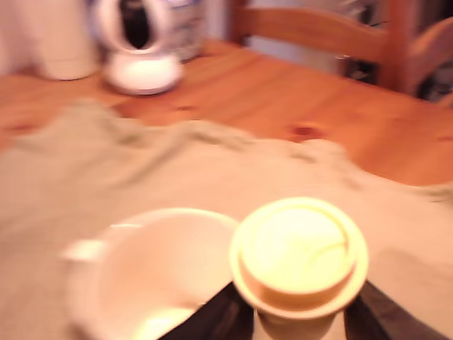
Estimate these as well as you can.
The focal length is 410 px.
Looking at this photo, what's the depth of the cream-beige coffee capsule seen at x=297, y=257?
I'd estimate 10.6 centimetres.
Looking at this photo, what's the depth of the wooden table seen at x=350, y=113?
I'd estimate 48.6 centimetres.
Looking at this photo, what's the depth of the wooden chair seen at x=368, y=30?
I'd estimate 64.7 centimetres.
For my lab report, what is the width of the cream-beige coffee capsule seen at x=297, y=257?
Close to 3.7 centimetres.
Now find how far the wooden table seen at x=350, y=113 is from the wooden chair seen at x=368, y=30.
roughly 23.3 centimetres
